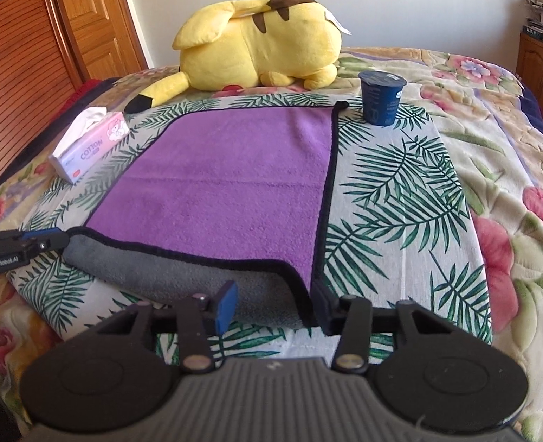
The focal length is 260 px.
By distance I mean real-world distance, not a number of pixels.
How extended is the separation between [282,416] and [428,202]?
0.242m

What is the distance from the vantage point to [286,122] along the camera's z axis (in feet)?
1.115

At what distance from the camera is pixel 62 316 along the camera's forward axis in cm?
17.9

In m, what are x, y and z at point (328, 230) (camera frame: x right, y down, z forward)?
(0.048, 0.008, 0.216)

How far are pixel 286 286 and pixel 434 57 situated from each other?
2.580 feet

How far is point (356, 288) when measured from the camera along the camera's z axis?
17.8 centimetres

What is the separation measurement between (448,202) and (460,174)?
0.300ft

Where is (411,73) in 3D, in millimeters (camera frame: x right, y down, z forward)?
(344, -369, 501)

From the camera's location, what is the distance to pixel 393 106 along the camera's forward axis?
0.962 ft

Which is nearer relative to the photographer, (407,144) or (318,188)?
(318,188)

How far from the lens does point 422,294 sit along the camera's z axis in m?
0.165

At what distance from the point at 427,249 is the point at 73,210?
1.375 ft

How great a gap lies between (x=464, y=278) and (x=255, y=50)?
53.3 centimetres

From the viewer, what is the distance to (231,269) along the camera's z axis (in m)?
0.187

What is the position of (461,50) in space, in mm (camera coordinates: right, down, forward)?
(1048, -954, 912)

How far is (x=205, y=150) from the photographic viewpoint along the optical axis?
1.050 ft

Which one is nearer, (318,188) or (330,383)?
(330,383)

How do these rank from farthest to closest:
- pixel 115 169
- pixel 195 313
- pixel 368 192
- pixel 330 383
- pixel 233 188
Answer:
1. pixel 115 169
2. pixel 233 188
3. pixel 368 192
4. pixel 195 313
5. pixel 330 383

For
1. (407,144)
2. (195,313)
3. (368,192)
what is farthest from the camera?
(407,144)

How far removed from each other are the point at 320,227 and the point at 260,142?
0.151m

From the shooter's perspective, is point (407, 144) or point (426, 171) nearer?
point (426, 171)

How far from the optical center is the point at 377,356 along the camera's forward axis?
134 millimetres

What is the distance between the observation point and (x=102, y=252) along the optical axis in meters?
0.213
